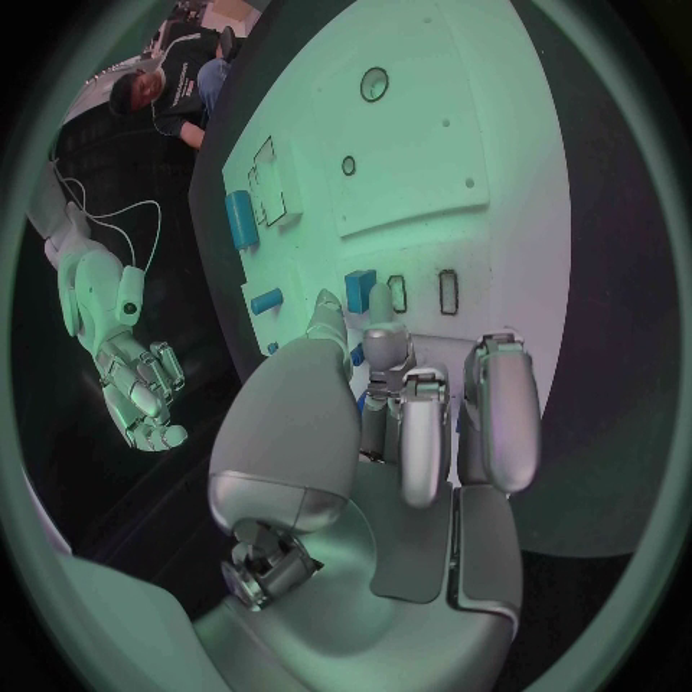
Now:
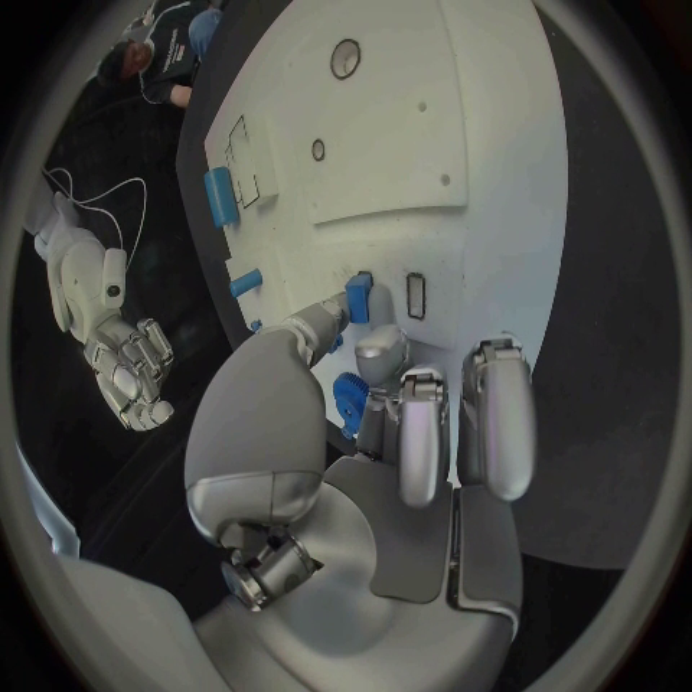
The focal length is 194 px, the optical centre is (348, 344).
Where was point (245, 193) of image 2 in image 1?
[269, 212]
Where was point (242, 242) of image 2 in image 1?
[261, 264]
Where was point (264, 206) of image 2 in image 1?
[287, 226]
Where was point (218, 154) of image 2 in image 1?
[239, 179]
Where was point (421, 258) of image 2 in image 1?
[452, 256]
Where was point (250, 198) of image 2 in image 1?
[275, 215]
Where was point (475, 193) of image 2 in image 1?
[493, 193]
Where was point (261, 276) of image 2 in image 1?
[282, 294]
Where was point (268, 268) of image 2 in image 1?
[289, 287]
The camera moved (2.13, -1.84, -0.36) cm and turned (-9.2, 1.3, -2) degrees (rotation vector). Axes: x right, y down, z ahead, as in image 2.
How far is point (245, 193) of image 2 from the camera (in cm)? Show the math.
Match in image 1: (269, 212)
Lens distortion: too large to triangulate
Depth by eye ~ 15.1 cm
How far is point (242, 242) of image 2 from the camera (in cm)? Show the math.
Match in image 1: (261, 264)
Lens distortion: too large to triangulate
Depth by eye ~ 22.7 cm
